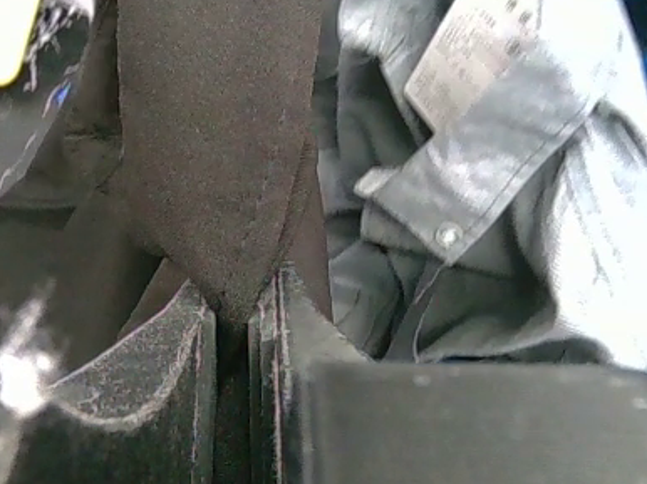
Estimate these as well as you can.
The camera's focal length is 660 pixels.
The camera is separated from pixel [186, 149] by 10.6 centimetres.
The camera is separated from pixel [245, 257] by 10.7 centimetres.
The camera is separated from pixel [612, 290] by 24.6 centimetres.
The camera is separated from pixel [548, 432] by 3.6 centimetres.
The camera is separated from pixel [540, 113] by 24.4 centimetres.
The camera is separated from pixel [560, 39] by 22.6 centimetres.
